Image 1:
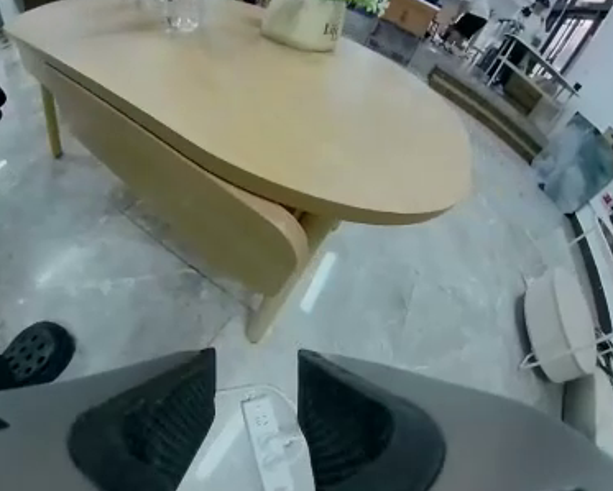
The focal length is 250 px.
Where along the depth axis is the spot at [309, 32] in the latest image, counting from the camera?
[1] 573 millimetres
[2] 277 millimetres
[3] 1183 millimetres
2
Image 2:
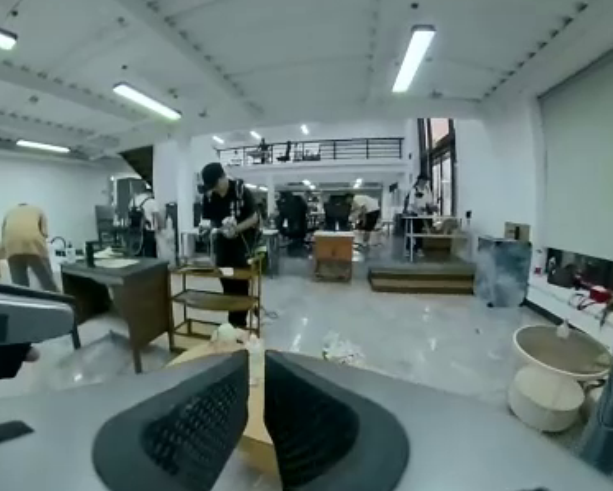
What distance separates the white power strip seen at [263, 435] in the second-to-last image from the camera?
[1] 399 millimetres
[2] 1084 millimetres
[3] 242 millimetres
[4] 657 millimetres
1
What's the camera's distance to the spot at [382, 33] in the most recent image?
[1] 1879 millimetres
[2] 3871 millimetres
1
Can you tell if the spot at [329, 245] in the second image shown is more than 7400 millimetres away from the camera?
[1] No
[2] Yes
1
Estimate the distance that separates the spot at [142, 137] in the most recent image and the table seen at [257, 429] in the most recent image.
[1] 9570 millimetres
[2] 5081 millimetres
2
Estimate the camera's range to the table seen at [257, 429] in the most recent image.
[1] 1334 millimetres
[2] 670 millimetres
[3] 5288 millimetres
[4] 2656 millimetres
2
